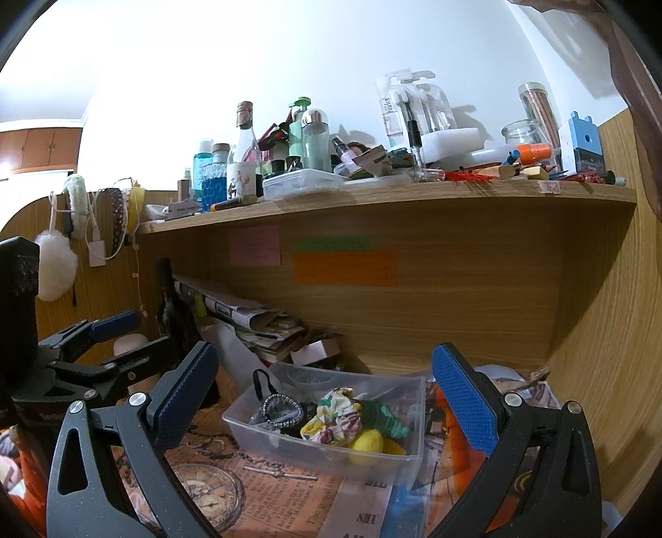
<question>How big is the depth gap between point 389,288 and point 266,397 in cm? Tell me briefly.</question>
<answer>Point 389,288 sits 8.1 cm further back.</answer>
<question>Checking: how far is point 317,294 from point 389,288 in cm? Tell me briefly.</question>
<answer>I'd say 14.8 cm.</answer>
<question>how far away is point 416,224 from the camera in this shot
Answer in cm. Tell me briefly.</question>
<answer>Maybe 40.8 cm.</answer>
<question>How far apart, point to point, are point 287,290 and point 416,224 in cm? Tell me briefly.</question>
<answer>That's roughly 29.6 cm.</answer>
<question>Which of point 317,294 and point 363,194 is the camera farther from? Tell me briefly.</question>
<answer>It would be point 317,294.</answer>
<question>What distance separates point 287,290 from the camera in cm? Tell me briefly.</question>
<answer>It's roughly 54.3 cm from the lens.</answer>
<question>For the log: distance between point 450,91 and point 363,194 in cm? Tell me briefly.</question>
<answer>About 35.0 cm apart.</answer>
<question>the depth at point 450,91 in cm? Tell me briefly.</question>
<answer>Roughly 33.8 cm from the viewpoint.</answer>
